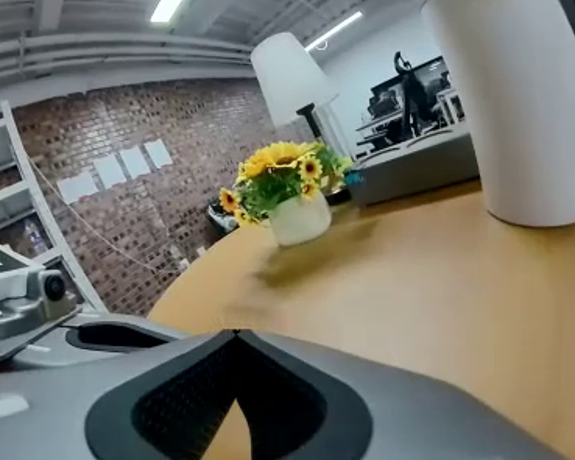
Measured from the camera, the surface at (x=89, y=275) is 1.498 m away.
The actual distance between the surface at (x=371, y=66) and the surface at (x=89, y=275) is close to 5.596 m.
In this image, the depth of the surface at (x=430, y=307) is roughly 0.175 m.
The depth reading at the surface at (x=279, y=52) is 0.424 m.
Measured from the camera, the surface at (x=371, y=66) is 4.146 m away.
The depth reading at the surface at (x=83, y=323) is 0.120 m.
